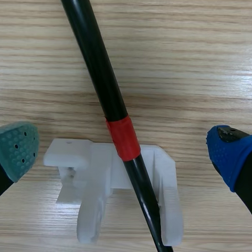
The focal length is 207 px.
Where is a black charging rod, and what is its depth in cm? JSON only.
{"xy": [98, 73], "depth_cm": 10.1}
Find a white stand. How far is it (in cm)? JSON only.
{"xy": [89, 181], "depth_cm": 13.4}
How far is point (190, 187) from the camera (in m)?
0.18
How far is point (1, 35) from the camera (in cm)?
11.7
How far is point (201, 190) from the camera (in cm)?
18.4
